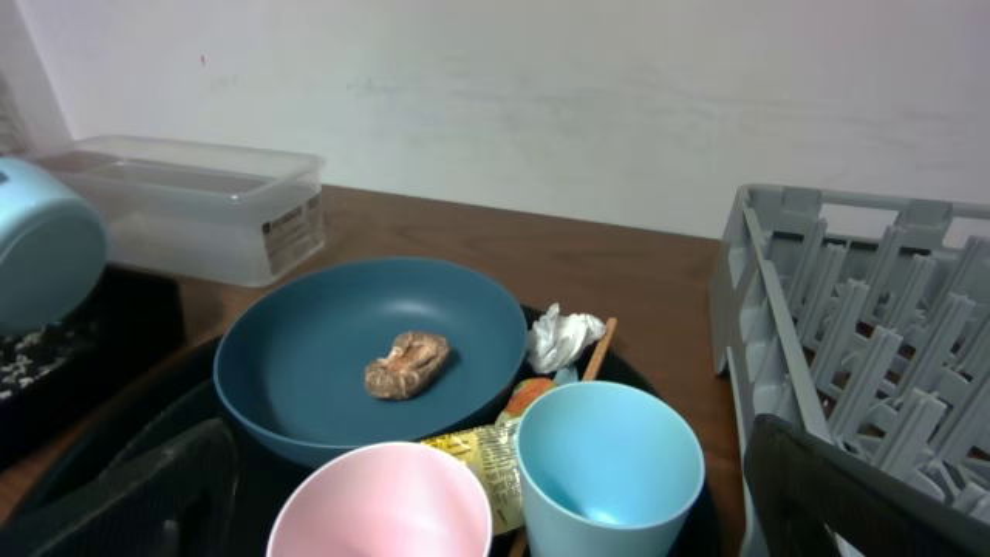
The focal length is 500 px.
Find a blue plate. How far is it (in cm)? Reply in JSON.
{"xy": [300, 345], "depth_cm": 37.9}
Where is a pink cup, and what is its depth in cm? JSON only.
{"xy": [393, 502], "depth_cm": 21.2}
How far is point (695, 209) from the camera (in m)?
0.574
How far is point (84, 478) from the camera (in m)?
0.283
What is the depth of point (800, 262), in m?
0.433
